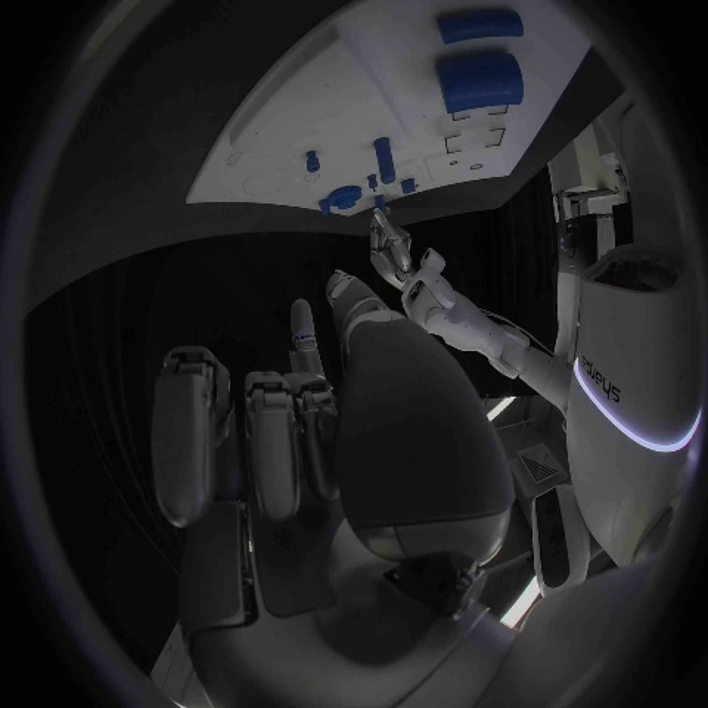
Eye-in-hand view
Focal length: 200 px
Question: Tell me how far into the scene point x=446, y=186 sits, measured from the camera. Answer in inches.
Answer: 13.9 inches or so.

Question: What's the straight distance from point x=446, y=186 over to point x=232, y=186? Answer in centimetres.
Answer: Best guess: 41.7 centimetres.

